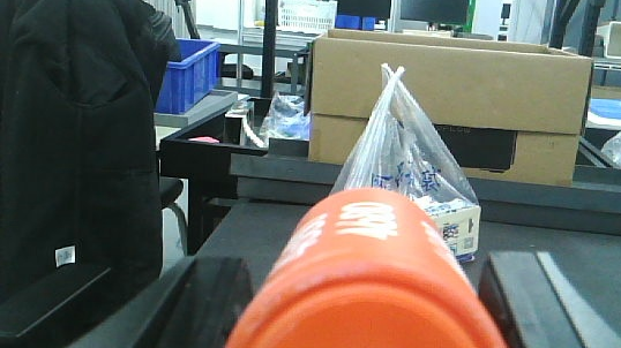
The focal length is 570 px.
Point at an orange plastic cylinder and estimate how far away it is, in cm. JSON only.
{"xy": [365, 333], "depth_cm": 7.9}
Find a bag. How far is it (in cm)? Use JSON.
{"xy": [401, 154], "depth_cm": 76.2}
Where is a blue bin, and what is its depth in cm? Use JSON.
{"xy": [191, 78], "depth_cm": 152.1}
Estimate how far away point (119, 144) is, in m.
1.000
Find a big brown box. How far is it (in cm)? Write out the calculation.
Location: (506, 103)
Opposite edges: (313, 93), (583, 118)
Apparent size = √((583 − 313)² + (118 − 93)²) = 271 px
Real size ≈ 44.8 cm
Distance = focal length × real size / apparent size = 570 × 44.8 / 271 = 94.2 cm
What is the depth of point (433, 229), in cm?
12.2
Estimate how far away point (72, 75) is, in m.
0.968
